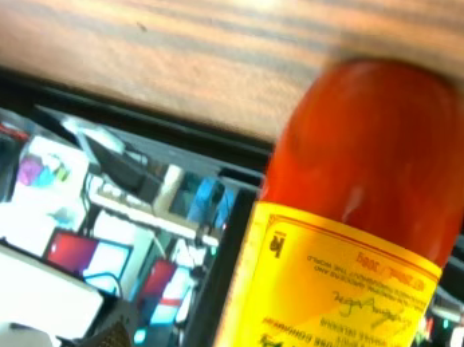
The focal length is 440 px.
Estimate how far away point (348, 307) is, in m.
0.114
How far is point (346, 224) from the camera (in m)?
0.114
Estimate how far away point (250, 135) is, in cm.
24.3
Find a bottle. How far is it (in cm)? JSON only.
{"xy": [356, 224], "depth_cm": 11.3}
